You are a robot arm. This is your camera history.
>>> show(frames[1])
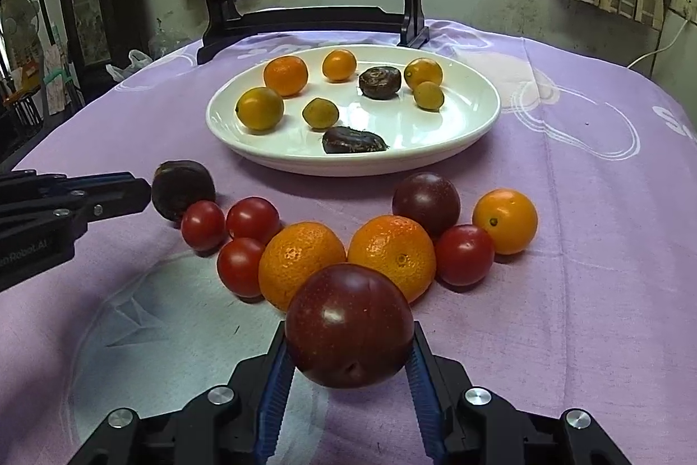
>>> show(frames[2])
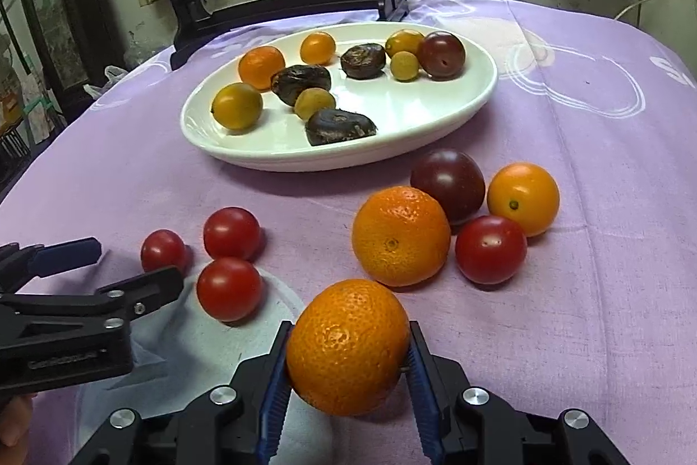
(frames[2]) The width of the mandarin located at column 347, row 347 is 0.03 m.
